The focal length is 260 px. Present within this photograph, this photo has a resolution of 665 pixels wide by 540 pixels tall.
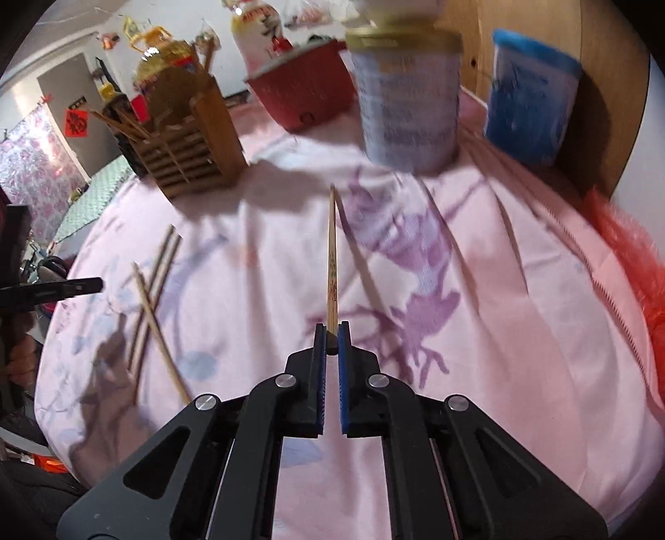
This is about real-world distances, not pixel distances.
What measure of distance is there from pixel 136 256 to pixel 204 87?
0.811ft

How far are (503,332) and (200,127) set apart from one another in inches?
14.11

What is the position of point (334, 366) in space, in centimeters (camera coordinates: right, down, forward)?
(0.1, 6.9, 16.6)

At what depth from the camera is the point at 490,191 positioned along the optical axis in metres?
0.20

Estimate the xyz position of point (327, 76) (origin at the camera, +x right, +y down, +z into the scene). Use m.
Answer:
(-0.009, -0.284, 0.307)

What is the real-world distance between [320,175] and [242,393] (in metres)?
0.25

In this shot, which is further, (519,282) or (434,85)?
(434,85)

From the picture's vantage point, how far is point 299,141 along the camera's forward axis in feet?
1.20

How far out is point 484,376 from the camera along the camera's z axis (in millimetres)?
120

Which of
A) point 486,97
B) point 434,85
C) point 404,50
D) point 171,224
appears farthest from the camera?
point 486,97

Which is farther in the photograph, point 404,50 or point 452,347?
point 404,50

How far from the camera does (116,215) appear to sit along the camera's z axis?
0.38m

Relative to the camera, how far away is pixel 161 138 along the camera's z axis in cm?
25.4

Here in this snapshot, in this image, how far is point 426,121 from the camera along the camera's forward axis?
0.740 feet

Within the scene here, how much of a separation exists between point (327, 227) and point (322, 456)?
7.80 inches

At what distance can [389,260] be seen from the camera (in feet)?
0.70

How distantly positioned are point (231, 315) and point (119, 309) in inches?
7.20

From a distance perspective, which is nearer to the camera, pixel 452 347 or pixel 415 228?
pixel 452 347

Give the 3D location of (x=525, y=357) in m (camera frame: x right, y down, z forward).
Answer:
(0.125, 0.060, 0.124)

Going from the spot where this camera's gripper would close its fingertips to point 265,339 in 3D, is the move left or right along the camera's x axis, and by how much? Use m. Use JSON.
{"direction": "left", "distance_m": 0.054}

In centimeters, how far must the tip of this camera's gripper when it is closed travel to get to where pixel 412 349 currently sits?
6.7

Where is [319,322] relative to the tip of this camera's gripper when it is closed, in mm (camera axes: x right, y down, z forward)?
(-12, 6, 62)

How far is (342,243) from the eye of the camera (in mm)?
232

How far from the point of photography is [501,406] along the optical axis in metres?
0.11

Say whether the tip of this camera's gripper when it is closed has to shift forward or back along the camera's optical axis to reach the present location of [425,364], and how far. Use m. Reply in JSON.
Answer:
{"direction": "forward", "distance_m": 0.022}

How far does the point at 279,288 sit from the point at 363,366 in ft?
0.45

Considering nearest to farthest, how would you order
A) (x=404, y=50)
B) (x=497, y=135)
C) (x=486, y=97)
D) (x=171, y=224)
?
(x=404, y=50) < (x=497, y=135) < (x=171, y=224) < (x=486, y=97)
